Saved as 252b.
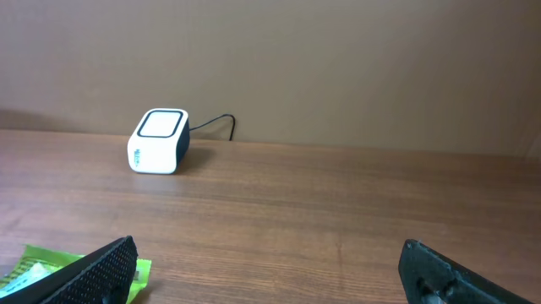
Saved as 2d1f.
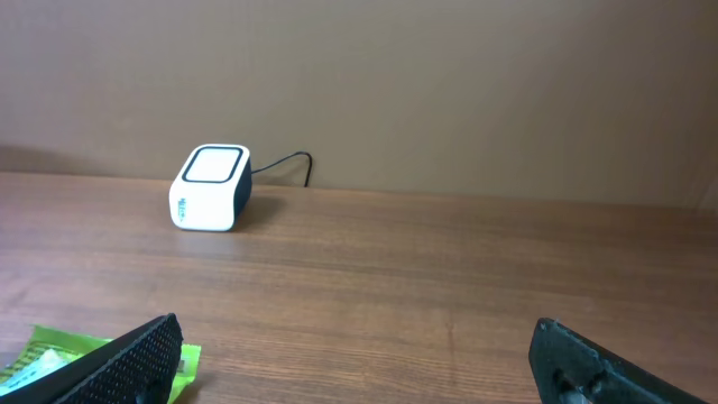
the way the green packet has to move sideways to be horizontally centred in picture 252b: right.
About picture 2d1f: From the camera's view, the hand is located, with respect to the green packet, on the right.
